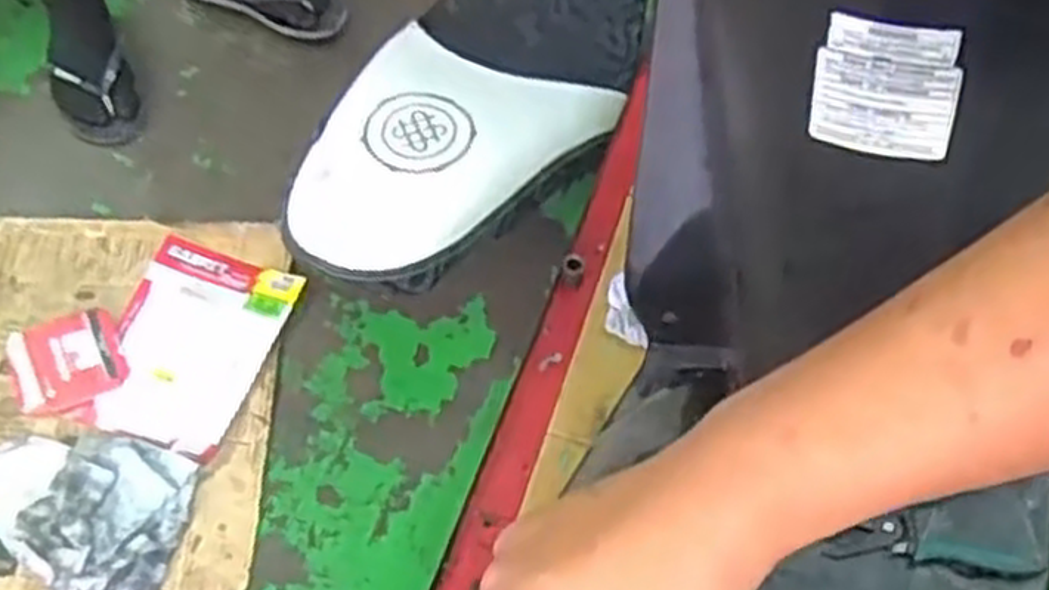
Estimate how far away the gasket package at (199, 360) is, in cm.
130.8
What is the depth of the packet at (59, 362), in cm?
128.9
